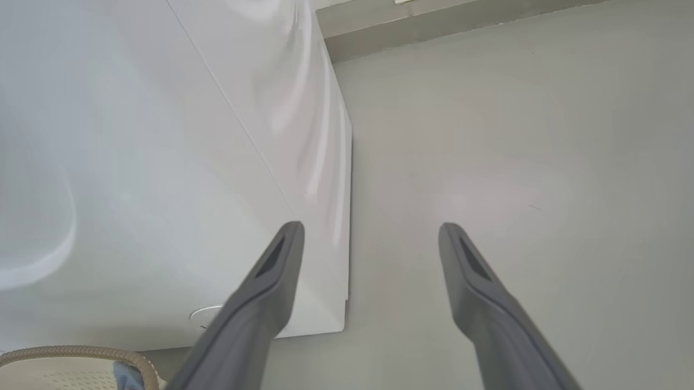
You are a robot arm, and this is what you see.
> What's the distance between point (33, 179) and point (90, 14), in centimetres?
Approx. 16.6 cm.
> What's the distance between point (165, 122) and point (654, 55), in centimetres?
Approx. 82.0 cm.
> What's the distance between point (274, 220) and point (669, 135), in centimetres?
Approx. 57.8 cm.
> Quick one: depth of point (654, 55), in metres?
Approx. 0.590 m.
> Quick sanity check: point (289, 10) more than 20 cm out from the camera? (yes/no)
Yes.
